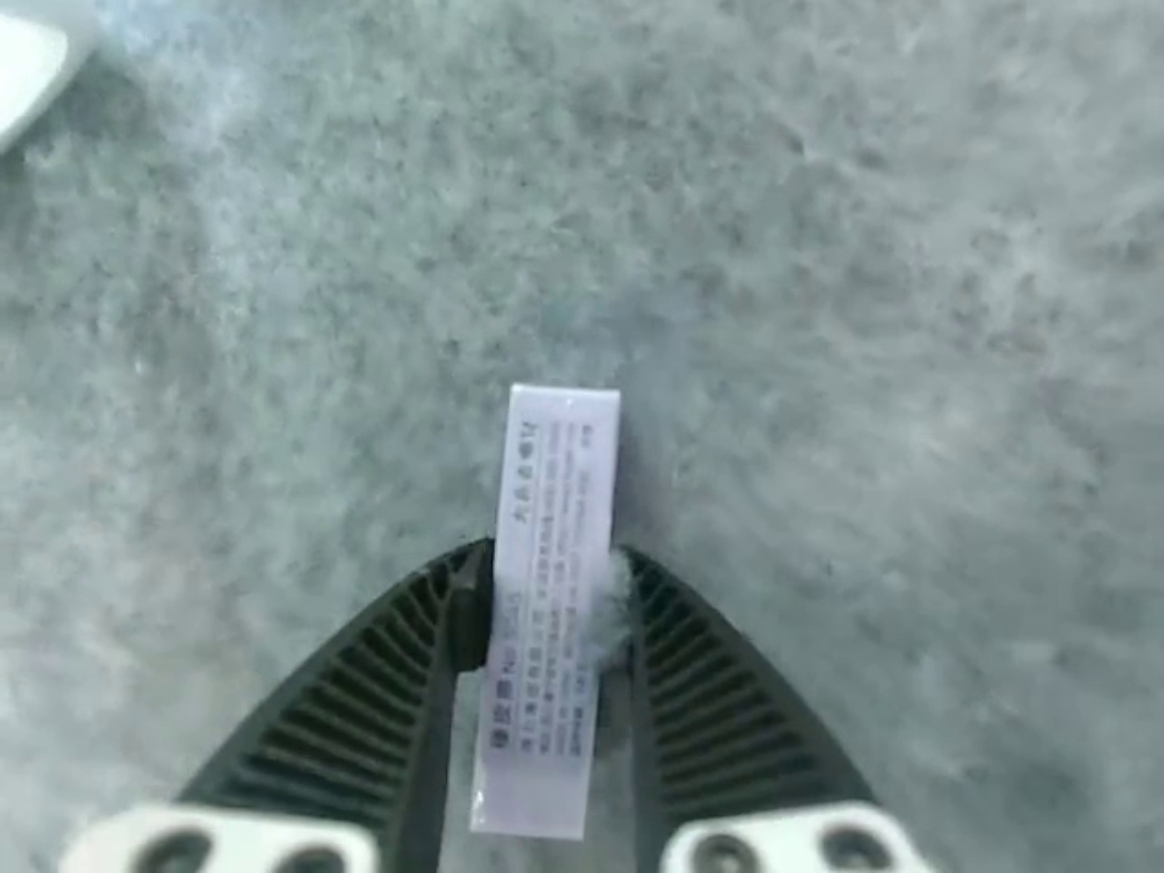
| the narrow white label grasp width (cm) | 1.7 |
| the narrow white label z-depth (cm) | 12.3 |
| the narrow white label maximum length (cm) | 7.1 |
